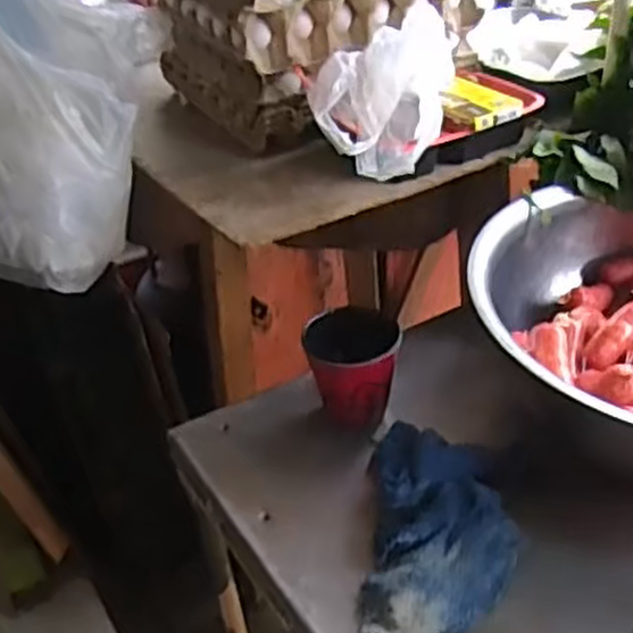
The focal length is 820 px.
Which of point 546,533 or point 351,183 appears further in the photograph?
point 351,183

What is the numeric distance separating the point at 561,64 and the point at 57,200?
569mm

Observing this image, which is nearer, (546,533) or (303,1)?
(546,533)

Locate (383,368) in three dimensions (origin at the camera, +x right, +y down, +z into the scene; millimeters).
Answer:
(59, 45, 706)

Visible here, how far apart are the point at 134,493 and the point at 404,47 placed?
876 millimetres

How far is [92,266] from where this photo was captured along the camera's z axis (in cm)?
88.6

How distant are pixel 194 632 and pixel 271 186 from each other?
33.00 inches

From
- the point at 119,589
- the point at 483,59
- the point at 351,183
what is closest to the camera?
the point at 351,183

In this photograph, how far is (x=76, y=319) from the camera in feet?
4.059

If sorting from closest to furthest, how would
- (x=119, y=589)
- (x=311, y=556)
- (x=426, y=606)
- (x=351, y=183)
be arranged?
(x=426, y=606), (x=311, y=556), (x=351, y=183), (x=119, y=589)

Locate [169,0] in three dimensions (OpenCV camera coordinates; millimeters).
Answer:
(-168, -366, 984)

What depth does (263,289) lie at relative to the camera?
1291mm

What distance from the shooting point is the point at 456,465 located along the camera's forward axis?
0.638m

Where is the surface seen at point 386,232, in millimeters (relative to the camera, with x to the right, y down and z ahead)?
(85, -99, 973)

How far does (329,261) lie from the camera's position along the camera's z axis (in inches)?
57.99

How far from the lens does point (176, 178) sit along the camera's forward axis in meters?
0.855

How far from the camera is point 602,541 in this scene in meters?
0.631

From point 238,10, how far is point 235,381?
49.1 cm

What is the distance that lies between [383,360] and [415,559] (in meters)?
0.180

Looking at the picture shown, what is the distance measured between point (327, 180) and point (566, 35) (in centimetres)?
38.6

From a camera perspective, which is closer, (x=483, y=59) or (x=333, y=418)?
(x=333, y=418)

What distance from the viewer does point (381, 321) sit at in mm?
723

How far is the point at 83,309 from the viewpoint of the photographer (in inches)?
48.58
